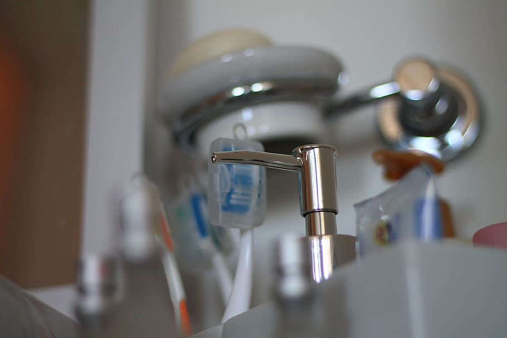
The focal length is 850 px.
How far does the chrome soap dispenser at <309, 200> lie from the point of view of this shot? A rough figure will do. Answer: ~368 millimeters
